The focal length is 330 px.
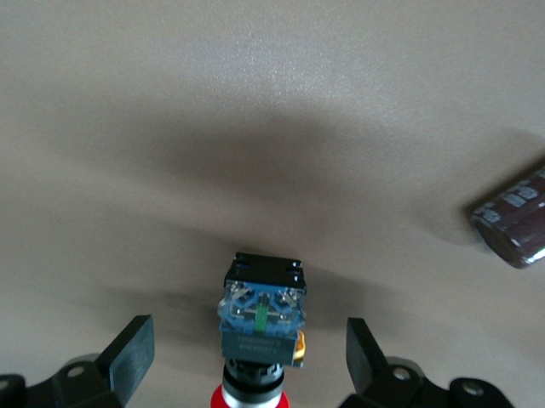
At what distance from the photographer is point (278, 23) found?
0.133 m

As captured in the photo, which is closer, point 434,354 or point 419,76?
point 419,76

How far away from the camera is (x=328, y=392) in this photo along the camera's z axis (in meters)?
0.181

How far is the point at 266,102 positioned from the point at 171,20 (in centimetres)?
5.0

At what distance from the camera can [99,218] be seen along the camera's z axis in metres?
0.156

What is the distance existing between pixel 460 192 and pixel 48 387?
0.174m

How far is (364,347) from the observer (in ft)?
0.398

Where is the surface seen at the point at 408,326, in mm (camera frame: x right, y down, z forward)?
(69, 63, 169)

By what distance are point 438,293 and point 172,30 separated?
17.3 cm

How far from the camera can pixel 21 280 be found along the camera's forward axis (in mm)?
166

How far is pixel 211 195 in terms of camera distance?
0.500 feet

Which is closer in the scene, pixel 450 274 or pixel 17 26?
pixel 17 26

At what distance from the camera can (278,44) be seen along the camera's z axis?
135mm

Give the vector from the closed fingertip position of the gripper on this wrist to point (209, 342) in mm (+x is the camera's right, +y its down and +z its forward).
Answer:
(-24, 13, 10)

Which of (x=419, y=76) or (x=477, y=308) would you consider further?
(x=477, y=308)

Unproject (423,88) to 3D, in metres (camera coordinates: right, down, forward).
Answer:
(0.063, -0.049, 0.139)

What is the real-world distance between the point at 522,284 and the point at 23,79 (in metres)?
0.250

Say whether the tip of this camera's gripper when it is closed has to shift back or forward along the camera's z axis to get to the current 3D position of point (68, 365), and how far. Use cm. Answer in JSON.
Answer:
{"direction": "back", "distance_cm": 5.6}

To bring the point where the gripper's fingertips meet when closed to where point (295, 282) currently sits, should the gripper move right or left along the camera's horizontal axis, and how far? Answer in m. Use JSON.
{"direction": "right", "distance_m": 0.020}

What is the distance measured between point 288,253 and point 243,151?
53mm

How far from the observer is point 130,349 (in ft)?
0.413

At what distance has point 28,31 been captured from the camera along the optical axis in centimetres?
13.5

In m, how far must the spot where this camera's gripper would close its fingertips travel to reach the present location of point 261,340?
0.029

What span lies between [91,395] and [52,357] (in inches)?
4.36

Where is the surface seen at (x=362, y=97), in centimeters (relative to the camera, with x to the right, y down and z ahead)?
(3.7, -4.6, 14.0)
